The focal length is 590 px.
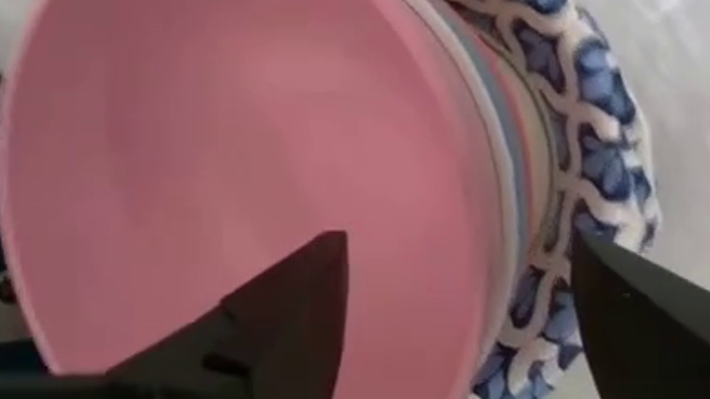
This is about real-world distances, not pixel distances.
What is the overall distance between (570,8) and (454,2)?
4.7 centimetres

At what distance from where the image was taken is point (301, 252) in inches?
3.75

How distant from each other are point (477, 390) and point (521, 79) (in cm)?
11.5

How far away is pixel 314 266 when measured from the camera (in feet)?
0.290

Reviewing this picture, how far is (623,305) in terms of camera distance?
8.2 centimetres

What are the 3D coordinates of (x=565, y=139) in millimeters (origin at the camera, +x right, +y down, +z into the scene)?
(76, -22, 203)

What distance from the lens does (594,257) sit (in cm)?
9.1

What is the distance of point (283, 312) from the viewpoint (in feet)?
0.241

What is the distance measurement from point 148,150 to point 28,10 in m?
0.239

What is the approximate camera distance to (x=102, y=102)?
0.571 feet

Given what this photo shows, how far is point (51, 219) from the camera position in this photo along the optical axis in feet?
0.580

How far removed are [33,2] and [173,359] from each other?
1.197ft

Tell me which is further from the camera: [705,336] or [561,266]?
[561,266]

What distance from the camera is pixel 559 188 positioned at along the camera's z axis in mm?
211

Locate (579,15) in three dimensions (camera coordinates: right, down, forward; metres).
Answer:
(0.072, -0.058, 0.177)

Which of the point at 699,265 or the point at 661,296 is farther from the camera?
the point at 699,265

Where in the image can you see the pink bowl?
[223,173]

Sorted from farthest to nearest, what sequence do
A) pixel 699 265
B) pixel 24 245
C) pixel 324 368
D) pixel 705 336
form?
pixel 699 265 → pixel 24 245 → pixel 324 368 → pixel 705 336
